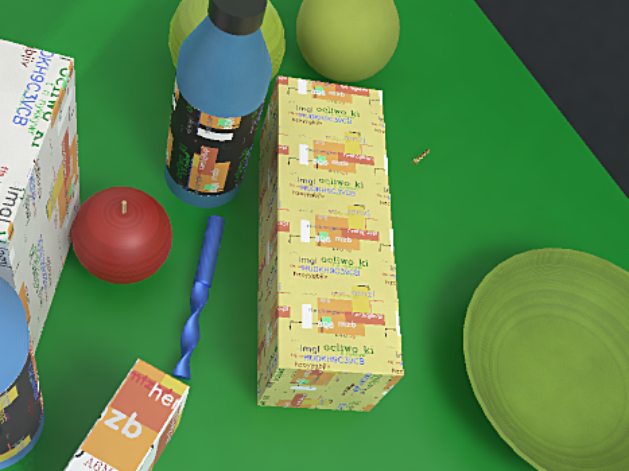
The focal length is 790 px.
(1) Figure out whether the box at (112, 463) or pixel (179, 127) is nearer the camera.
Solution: box at (112, 463)
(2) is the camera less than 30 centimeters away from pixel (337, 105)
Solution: no
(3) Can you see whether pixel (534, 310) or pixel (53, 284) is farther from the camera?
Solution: pixel (534, 310)
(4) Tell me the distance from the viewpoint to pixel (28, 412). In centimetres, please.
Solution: 39.6
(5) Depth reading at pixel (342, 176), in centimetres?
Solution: 50.3
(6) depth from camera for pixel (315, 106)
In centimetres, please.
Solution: 52.7
